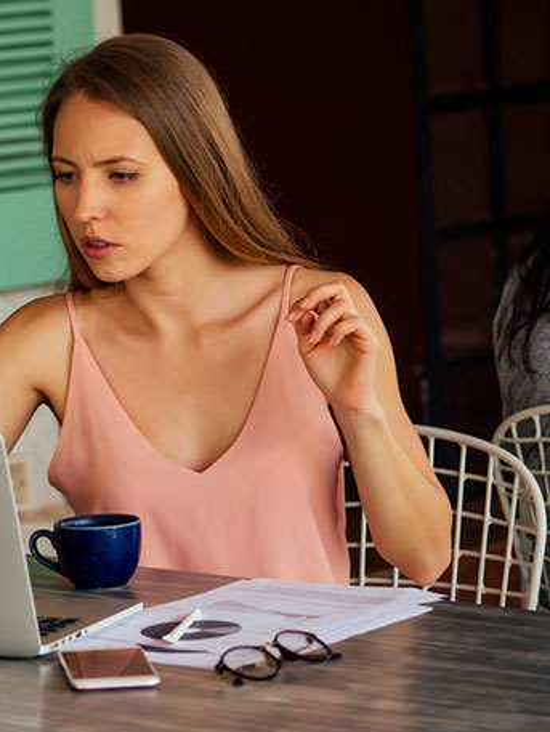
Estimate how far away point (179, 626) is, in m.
3.026
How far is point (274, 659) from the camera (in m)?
2.932
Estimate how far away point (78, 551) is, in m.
3.192
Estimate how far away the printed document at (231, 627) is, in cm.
306.4
